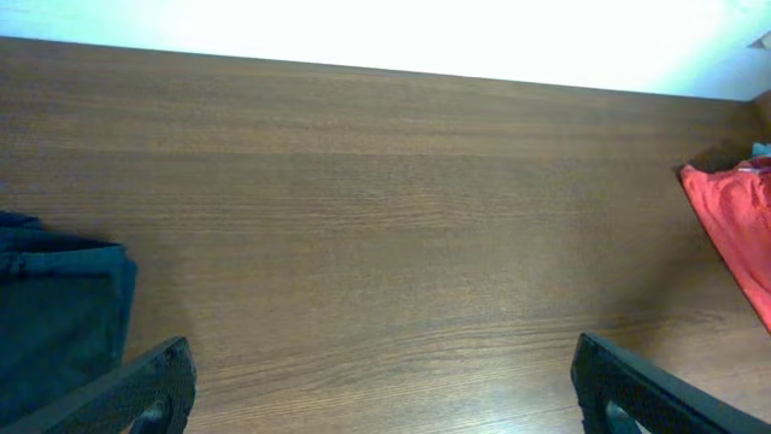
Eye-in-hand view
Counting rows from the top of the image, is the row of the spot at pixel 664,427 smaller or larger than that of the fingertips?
The row number is larger for the spot at pixel 664,427.
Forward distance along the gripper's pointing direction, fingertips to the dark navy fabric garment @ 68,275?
That'd be 20.0 centimetres.
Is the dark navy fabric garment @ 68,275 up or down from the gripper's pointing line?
It's down in the gripper's frame.
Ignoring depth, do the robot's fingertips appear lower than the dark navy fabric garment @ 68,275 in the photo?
Yes.
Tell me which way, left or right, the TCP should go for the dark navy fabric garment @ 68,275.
Looks like left.
